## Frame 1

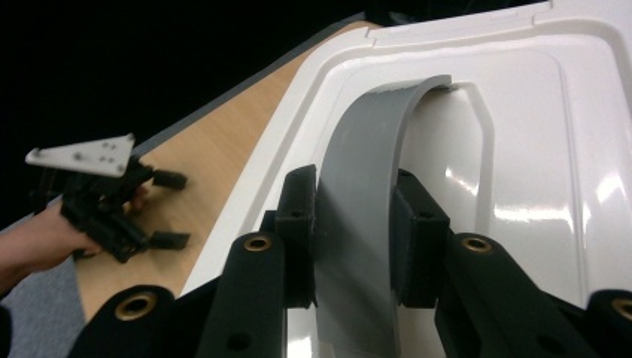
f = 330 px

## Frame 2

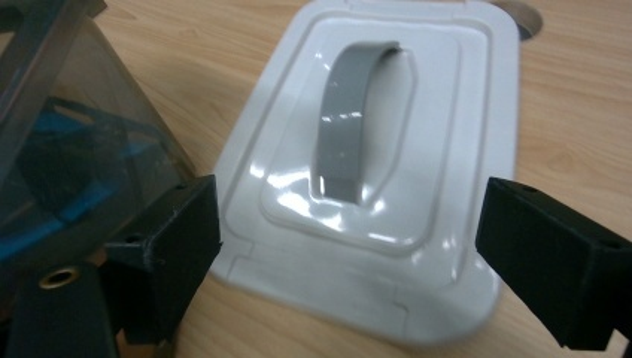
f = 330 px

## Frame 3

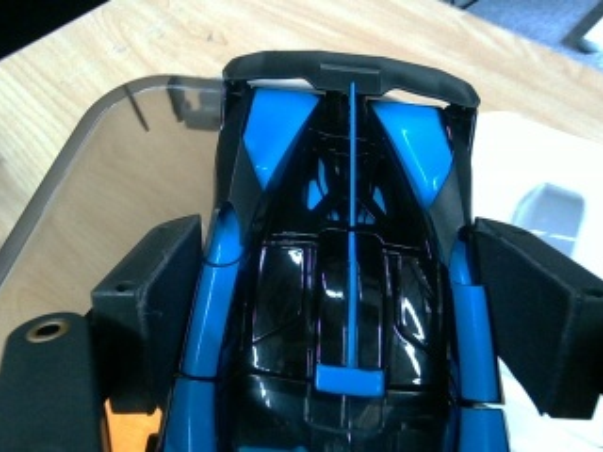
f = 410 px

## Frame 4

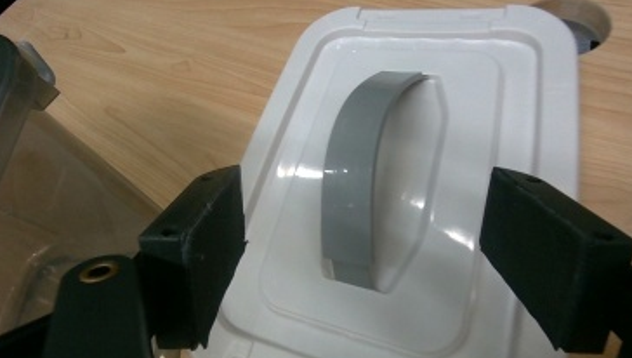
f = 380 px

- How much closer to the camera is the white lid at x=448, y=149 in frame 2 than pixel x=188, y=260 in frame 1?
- 0.172 m.
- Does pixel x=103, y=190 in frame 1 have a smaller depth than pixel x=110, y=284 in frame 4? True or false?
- False.
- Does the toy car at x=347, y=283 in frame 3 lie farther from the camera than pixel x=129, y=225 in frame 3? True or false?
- False.
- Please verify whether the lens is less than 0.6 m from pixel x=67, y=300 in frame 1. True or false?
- False.
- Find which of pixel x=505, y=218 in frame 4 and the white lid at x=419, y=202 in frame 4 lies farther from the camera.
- The white lid at x=419, y=202 in frame 4.
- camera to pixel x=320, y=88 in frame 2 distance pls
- 0.230 m.
